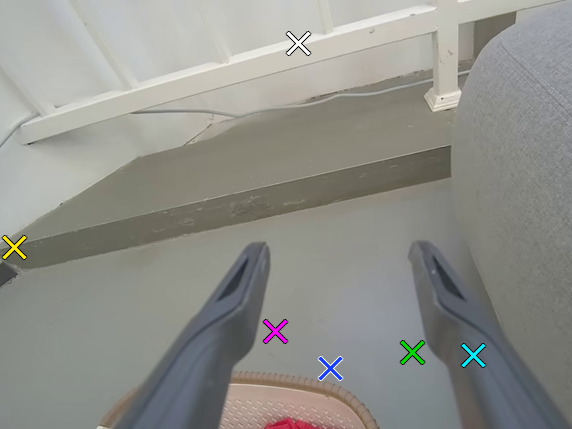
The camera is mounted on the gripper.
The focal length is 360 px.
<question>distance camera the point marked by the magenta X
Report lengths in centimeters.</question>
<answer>I'd say 52.6 cm.</answer>
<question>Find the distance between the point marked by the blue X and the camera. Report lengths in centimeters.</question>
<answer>Its depth is about 45.7 cm.</answer>
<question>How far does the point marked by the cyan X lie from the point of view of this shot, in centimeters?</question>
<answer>Close to 6.7 cm.</answer>
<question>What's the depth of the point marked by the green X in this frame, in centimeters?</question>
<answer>Depth: 43.3 cm.</answer>
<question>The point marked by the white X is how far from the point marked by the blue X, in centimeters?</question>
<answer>Approximately 52.6 cm.</answer>
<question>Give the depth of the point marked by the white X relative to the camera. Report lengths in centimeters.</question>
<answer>I'd estimate 62.5 cm.</answer>
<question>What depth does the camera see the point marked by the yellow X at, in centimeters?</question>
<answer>Depth: 81.3 cm.</answer>
